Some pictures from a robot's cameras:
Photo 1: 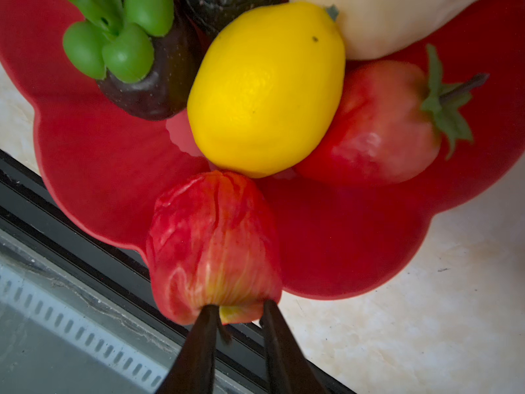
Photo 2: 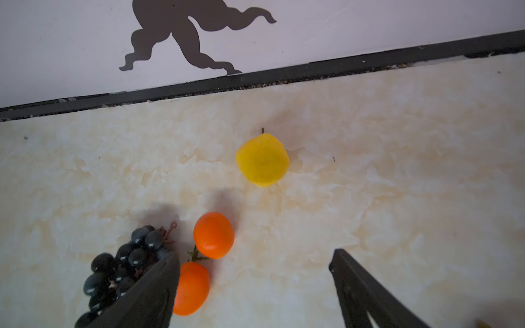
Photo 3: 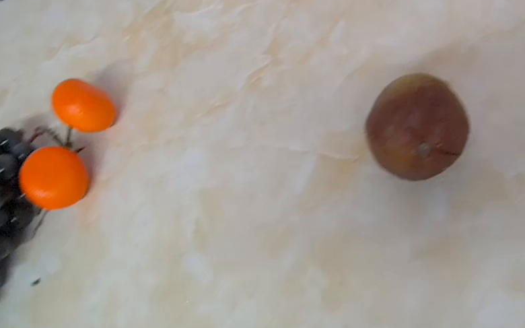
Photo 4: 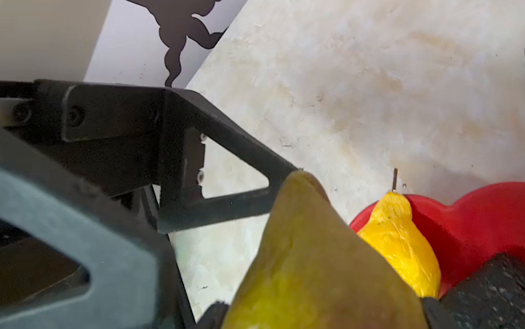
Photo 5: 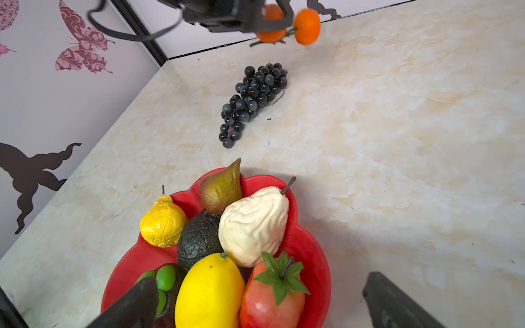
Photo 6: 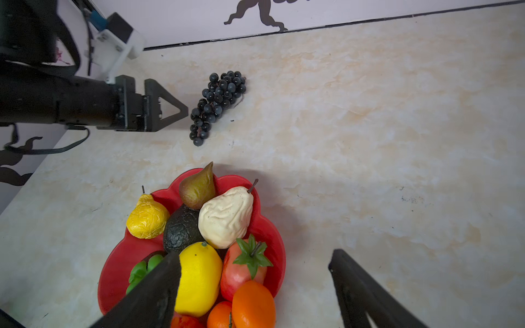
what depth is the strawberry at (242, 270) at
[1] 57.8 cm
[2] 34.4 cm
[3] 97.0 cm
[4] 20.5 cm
4
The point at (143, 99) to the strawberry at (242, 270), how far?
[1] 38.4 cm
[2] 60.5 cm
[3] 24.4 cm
3
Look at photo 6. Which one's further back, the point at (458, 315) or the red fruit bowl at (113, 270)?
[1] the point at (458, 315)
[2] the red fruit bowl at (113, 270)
2
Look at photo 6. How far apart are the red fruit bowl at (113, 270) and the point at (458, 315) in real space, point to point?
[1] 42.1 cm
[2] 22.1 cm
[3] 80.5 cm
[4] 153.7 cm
1
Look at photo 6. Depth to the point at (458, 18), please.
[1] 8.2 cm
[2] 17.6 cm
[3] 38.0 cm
3
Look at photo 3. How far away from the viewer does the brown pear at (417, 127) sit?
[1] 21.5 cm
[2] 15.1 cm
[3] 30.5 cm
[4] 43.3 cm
1
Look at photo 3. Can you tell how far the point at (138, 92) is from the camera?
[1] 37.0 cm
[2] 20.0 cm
1
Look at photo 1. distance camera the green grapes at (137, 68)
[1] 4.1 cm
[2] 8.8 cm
2
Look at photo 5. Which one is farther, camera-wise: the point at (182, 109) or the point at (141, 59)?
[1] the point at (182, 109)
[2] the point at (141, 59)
2
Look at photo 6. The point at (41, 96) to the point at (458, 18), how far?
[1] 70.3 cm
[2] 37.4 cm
1
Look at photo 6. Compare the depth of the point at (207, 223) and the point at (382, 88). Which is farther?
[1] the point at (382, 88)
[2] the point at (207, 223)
1
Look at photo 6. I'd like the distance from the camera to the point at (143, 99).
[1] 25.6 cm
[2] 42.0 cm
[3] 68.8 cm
1
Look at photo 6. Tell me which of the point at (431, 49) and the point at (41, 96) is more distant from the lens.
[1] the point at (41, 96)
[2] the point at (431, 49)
2
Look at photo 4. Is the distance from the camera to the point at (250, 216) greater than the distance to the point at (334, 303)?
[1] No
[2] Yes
2
